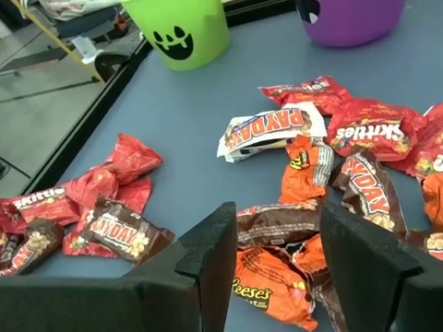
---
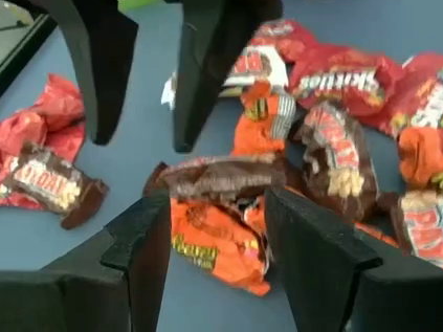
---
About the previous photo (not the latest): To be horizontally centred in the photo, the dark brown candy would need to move right.
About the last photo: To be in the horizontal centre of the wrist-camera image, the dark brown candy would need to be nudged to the right.
